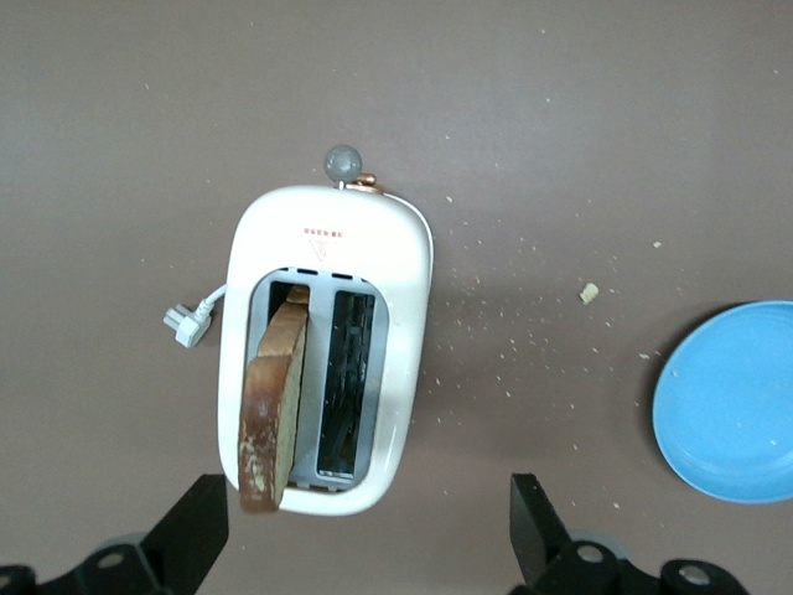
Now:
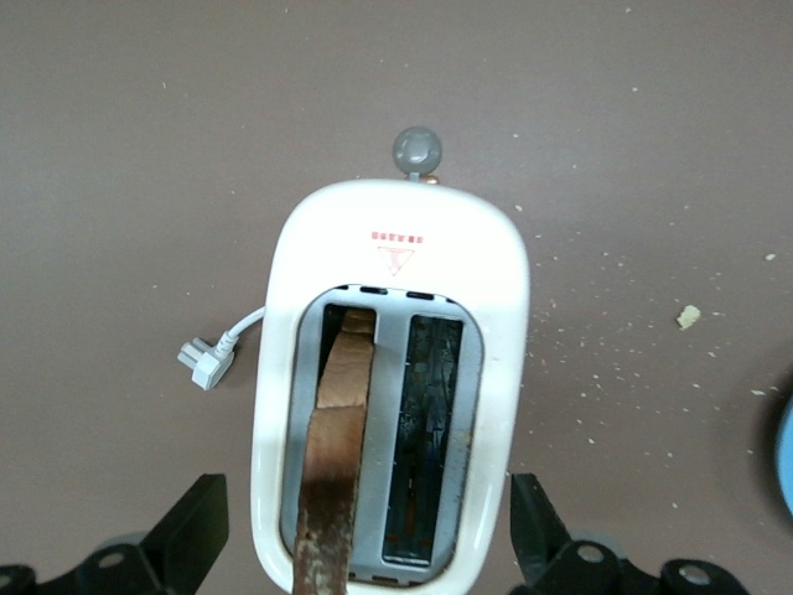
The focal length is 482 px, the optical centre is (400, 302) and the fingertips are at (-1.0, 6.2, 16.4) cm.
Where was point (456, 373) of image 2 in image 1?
[370, 335]
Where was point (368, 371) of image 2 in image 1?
[298, 331]
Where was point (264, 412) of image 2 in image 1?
[226, 363]
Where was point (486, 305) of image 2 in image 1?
[390, 284]
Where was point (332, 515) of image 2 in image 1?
[262, 426]
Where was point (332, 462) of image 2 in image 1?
[263, 392]
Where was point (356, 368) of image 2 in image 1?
[289, 329]
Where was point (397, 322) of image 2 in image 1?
[325, 296]
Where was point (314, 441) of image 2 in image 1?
[250, 378]
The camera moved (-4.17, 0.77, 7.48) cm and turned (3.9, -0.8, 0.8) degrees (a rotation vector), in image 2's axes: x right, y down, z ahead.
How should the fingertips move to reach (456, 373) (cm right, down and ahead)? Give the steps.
Match in image 1: (370, 335)
Lens distortion: small
Without the rotation = (370, 335) rotated by (-3.9, 0.8, -0.8) degrees = (377, 369)
Shift in x = 377 − 456 = -79 px
Pixels from centre = 377 − 400 = -23 px
Depth = (focal length × move right − pixels from centre × move ahead) ÷ shift = (482 × (-4.17) − (-23) × 7.48) ÷ (-79) = (-2009.94 − (-172.04)) ÷ (-79) = -1837.9 ÷ (-79) = 23.3 cm
Right of the camera = (x − centre x) × depth ÷ focal length = (456 − 400) × 23.3 ÷ 482 = 2.7 cm
Down from the camera = (y − centre y) × depth ÷ focal length = (373 − 302) × 23.3 ÷ 482 = 3.4 cm
Offset = (right, down, depth) − fingertips = (2.7, 3.4, 23.3) − (-1.0, 6.2, 16.4) = (3.7, -2.8, 6.9) cm
Between the fingers? no
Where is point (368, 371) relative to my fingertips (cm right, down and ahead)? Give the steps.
Match in image 1: (298, 331)
Lens distortion: small
Without the rotation = (298, 331) rotated by (-3.9, 0.8, -0.8) degrees = (305, 365)
Shift in x = 305 − 368 = -63 px
Pixels from centre = 305 − 400 = -95 px
Depth = (focal length × move right − pixels from centre × move ahead) ÷ shift = (482 × (-4.17) − (-95) × 7.48) ÷ (-63) = (-2009.94 − (-710.6)) ÷ (-63) = -1299.34 ÷ (-63) = 20.6 cm
Right of the camera = (x − centre x) × depth ÷ focal length = (368 − 400) × 20.6 ÷ 482 = -1.4 cm
Down from the camera = (y − centre y) × depth ÷ focal length = (371 − 302) × 20.6 ÷ 482 = 2.9 cm
Offset = (right, down, depth) − fingertips = (-1.4, 2.9, 20.6) − (-1.0, 6.2, 16.4) = (-0.4, -3.3, 4.2) cm
Between the fingers? no
